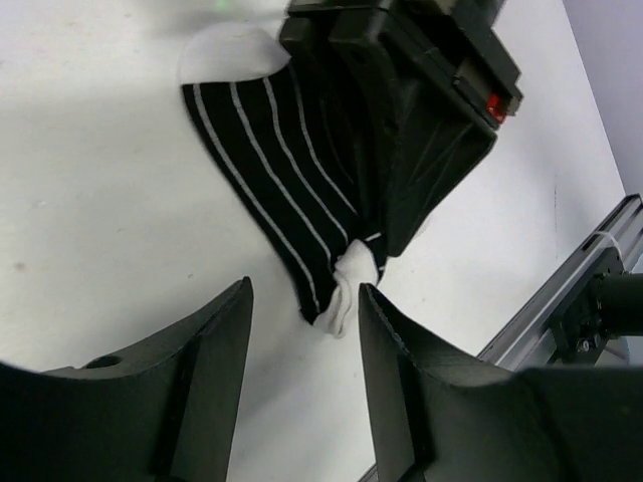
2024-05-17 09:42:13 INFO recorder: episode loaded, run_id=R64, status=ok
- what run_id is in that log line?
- The run_id is R64.
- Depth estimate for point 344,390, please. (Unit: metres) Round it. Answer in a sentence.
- The range from the camera to point 344,390 is 0.22 m.
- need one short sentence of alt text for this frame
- A black gripper reaches over a striped sock, seen from between another gripper's fingers.
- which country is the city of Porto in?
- Portugal
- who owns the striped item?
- Can't tell from the photo.
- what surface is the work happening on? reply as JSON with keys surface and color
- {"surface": "table", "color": "white"}
